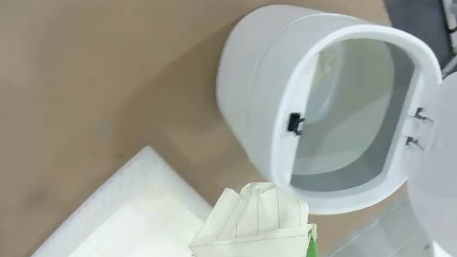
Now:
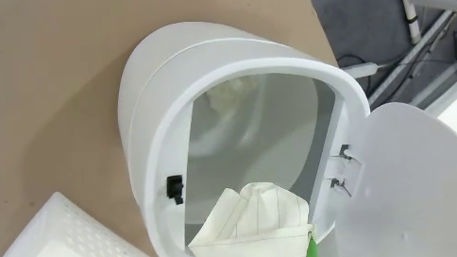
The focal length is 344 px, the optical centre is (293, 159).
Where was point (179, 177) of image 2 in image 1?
[298, 114]
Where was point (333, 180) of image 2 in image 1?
[409, 138]
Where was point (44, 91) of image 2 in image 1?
[150, 51]
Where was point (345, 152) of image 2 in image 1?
[419, 113]
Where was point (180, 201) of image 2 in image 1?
[297, 133]
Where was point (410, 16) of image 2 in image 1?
[451, 26]
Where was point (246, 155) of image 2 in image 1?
[323, 126]
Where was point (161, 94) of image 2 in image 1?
[292, 47]
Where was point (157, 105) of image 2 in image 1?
[289, 54]
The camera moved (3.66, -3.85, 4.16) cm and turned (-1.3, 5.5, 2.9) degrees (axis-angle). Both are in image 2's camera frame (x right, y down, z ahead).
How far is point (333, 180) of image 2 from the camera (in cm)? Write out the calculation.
Match in image 1: (409, 138)
Lens distortion: too large to triangulate
Depth ≈ 21.3 cm
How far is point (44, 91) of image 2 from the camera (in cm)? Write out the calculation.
Match in image 1: (150, 51)
Lens distortion: too large to triangulate
Depth ≈ 20.5 cm
